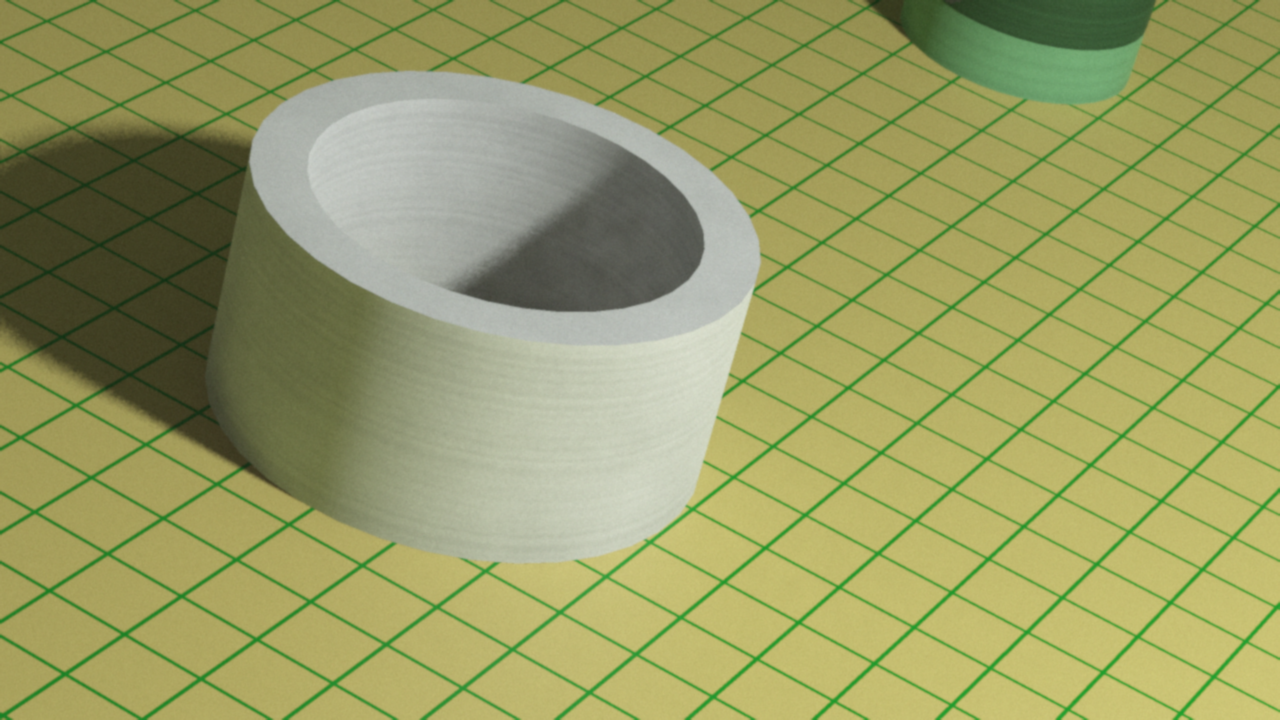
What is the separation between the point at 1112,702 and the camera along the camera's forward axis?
69.3 centimetres

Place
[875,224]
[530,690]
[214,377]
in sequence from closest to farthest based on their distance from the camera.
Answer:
[530,690], [214,377], [875,224]

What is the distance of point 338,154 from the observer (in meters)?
0.717

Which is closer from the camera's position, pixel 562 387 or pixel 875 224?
pixel 562 387

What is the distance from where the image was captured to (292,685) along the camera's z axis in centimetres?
63.9

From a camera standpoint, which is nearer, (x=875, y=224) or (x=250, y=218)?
(x=250, y=218)

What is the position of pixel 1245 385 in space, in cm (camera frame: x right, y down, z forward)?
(13.1, 0.5, 80.7)

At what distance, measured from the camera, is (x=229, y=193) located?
775mm

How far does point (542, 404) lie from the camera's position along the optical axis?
66.7 centimetres

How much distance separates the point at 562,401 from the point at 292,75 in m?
0.183

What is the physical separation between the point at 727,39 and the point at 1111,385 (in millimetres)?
150

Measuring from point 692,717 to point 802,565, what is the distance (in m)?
0.059

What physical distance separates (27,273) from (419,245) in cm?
7.7

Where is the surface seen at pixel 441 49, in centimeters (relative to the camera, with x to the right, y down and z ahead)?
(-4.5, -7.1, 85.2)

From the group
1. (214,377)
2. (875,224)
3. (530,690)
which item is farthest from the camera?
(875,224)

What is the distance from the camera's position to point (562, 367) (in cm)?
66.3

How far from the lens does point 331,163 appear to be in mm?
716

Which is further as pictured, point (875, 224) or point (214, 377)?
point (875, 224)

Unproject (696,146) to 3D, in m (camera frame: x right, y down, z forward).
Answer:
(0.013, -0.048, 0.841)

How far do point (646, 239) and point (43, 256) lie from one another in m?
0.119

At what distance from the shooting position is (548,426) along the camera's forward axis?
0.670m

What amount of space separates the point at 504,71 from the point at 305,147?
15.7cm

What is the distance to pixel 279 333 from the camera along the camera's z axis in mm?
678
